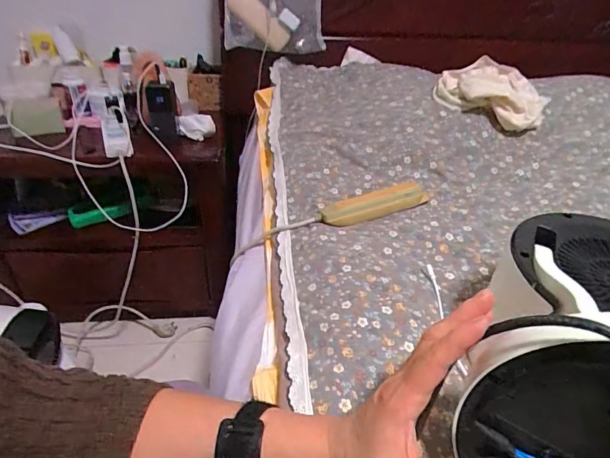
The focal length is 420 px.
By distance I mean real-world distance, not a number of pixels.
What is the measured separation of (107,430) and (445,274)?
430 mm

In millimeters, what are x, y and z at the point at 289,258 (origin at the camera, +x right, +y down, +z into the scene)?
(-23, 43, 618)

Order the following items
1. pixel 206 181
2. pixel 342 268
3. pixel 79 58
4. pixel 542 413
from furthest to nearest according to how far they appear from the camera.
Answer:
1. pixel 79 58
2. pixel 206 181
3. pixel 342 268
4. pixel 542 413

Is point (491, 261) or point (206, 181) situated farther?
point (206, 181)

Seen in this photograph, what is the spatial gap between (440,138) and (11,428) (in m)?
0.741

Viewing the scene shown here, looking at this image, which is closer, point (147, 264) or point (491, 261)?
point (491, 261)

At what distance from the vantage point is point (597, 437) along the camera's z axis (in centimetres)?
26.1

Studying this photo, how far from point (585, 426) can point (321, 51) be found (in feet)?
3.216

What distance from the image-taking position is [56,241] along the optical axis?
103.2 centimetres

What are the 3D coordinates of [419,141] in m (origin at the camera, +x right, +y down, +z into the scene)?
(0.213, -0.163, 0.781)

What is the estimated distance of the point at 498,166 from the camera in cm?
77.6

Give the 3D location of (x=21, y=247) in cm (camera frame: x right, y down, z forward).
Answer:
(-68.6, 4.4, 101.2)

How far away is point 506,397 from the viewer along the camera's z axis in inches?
11.08

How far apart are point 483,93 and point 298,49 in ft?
1.585

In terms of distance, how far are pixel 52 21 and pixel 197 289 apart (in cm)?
81.7

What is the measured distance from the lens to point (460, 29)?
106.2 centimetres

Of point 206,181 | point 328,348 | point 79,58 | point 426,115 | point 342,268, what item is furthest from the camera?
point 79,58

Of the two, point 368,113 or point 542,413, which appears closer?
point 542,413

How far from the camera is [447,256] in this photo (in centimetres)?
59.0

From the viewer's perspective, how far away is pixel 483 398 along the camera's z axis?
29.0 centimetres

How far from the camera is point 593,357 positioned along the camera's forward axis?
0.822ft

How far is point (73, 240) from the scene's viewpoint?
1.043 meters

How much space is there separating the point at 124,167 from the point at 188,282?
0.365 meters
